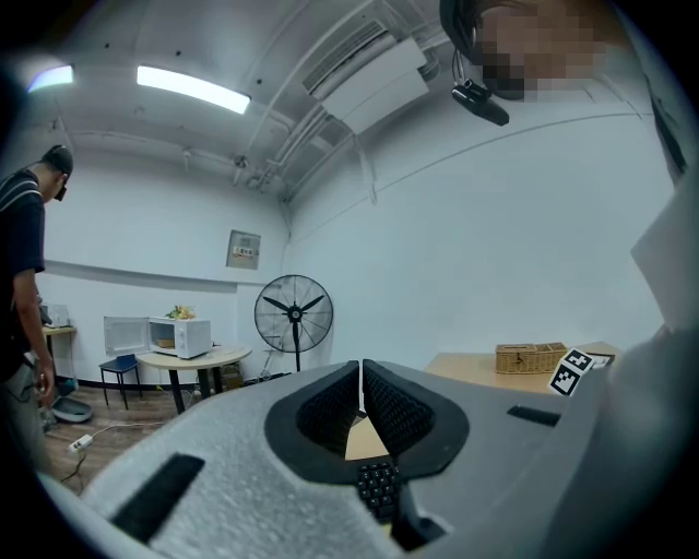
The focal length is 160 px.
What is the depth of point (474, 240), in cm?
85.0
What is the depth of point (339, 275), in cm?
164.2
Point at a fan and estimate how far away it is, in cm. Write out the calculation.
Position in the image: (292, 309)
Edges: (268, 343), (320, 286)
Span in pixels = sqrt((320 - 268)**2 + (343 - 286)**2) = 77 px
Real span ~ 75.0 cm
Depth = focal length * real span / span in pixels = 160 * 75.0 / 77 = 155.8 cm
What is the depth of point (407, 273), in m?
1.14
